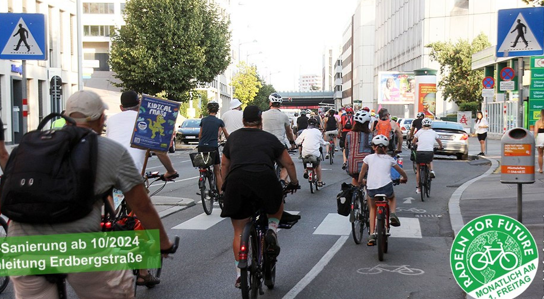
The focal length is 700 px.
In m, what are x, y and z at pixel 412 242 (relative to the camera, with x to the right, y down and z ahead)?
(1.97, 1.30, 9.76)

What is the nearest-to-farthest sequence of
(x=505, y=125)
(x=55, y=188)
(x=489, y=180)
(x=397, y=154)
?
(x=55, y=188) < (x=397, y=154) < (x=489, y=180) < (x=505, y=125)

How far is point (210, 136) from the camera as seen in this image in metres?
12.3

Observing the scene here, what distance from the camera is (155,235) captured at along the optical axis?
3579mm

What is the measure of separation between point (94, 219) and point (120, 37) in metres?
37.5

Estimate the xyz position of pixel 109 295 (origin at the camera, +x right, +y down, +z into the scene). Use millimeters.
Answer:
(-804, 721, 3432)

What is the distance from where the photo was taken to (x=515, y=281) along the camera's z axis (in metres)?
5.91

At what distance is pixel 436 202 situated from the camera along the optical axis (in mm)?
14298

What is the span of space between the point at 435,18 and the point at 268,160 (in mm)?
68973

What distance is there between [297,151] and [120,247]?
10.0 metres

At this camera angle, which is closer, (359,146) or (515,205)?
(359,146)

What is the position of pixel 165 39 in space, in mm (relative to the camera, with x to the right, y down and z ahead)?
(-5846, -6057, 38057)

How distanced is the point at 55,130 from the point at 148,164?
21467mm

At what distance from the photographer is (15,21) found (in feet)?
33.9

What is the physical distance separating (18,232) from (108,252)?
44 centimetres

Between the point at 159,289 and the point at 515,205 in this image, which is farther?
the point at 515,205

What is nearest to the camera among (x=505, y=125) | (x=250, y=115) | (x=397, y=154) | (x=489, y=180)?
(x=250, y=115)

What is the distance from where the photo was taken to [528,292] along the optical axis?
6.20 metres

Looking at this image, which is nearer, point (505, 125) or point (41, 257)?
point (41, 257)

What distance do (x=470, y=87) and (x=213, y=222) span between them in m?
50.5

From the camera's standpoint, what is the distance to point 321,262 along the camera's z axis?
8.20m

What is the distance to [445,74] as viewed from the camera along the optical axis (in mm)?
70245

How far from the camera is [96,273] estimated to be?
3.39 m
